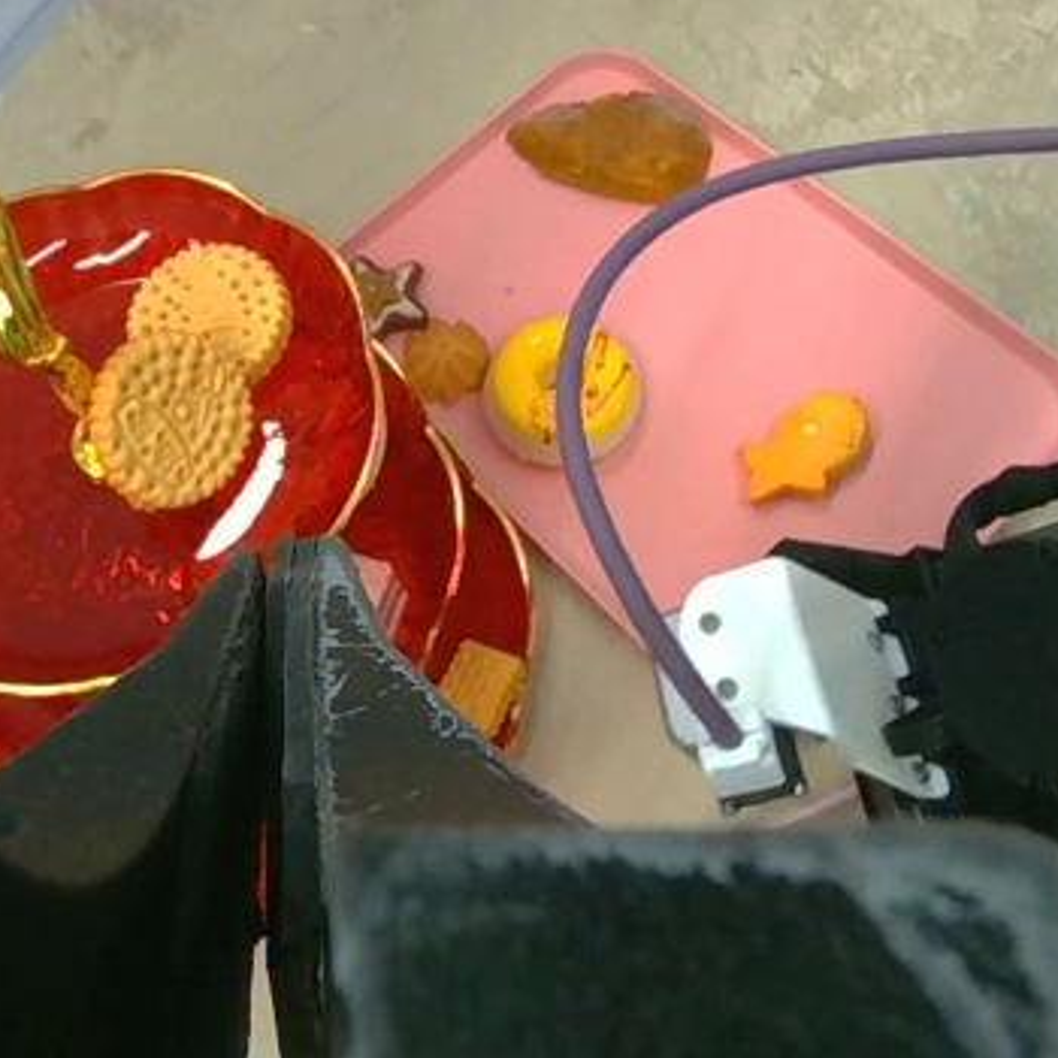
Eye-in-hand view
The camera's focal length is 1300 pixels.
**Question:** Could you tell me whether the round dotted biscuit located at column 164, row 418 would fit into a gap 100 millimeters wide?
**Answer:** yes

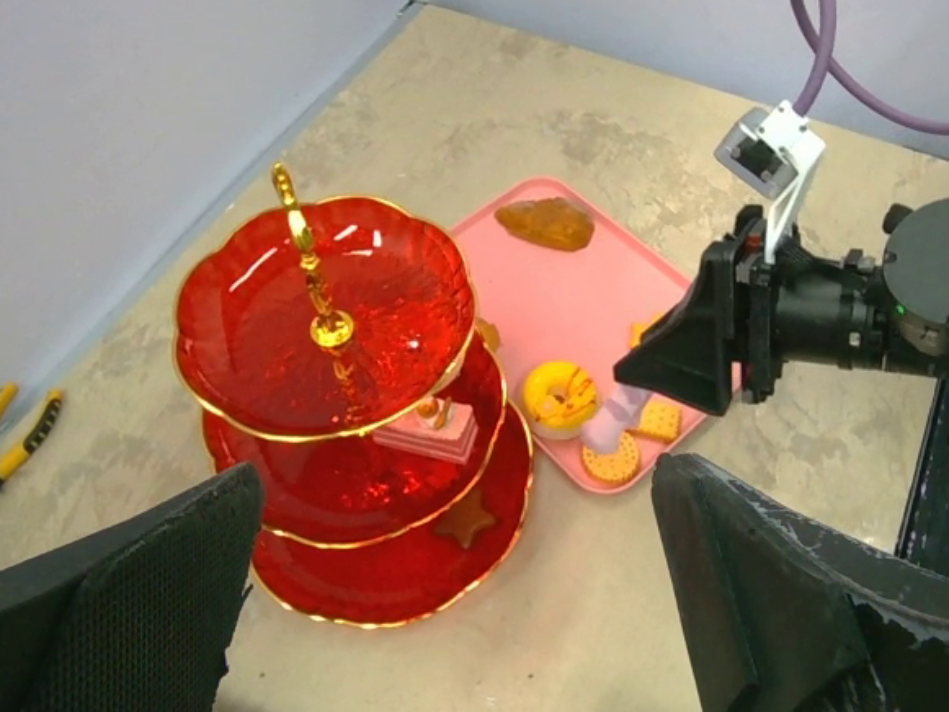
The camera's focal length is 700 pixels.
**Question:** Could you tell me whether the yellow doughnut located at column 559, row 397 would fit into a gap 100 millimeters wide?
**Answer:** yes

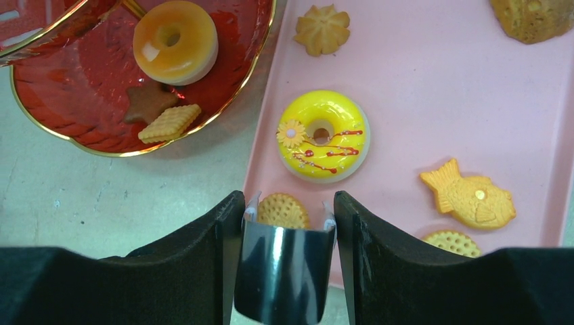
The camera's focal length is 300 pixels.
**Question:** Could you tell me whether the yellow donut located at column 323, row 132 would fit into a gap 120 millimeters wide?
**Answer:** yes

